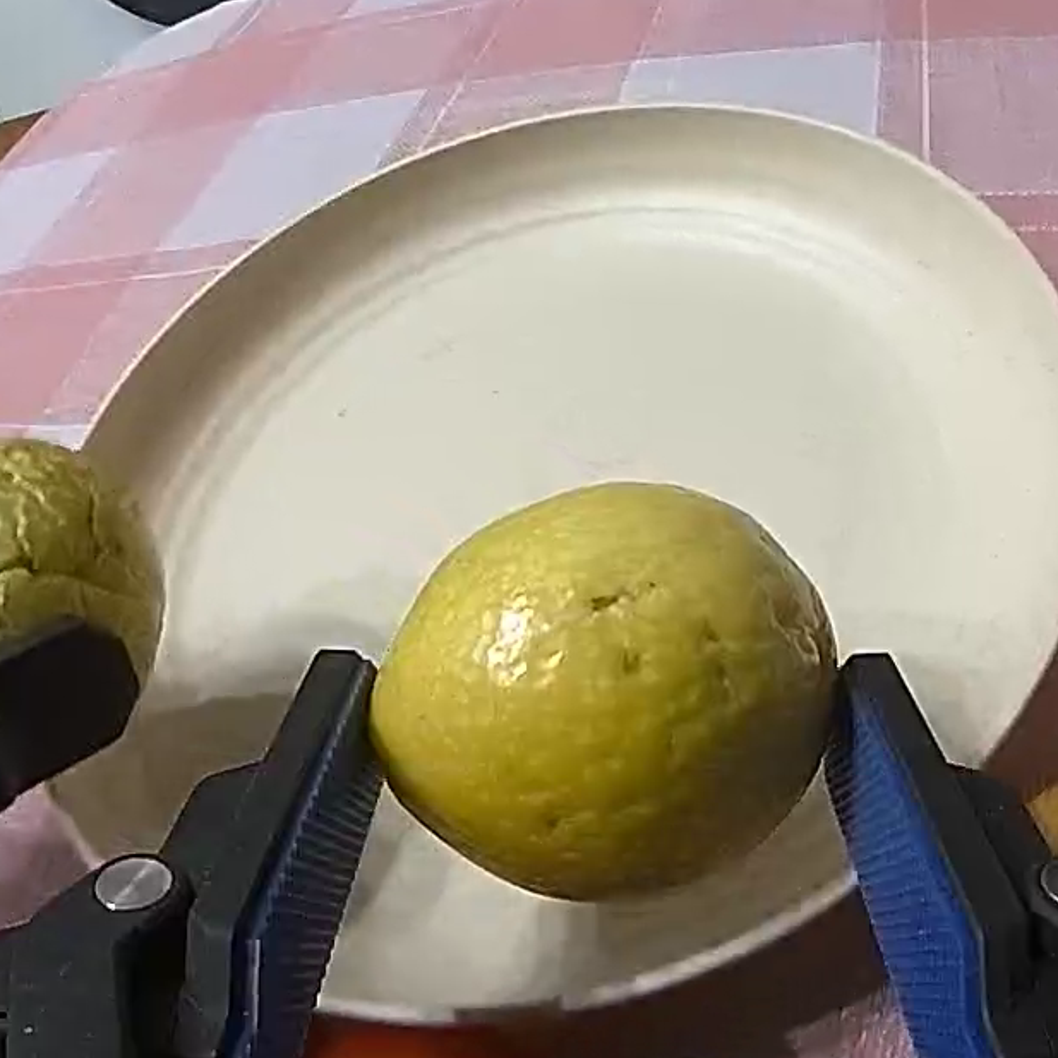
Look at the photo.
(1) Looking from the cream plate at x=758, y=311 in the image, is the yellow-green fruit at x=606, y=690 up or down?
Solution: down
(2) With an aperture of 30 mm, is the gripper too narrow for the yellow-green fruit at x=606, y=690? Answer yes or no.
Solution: yes
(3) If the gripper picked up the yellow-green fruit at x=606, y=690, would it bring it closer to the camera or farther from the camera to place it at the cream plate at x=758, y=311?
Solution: farther
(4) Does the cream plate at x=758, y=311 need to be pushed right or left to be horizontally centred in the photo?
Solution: left
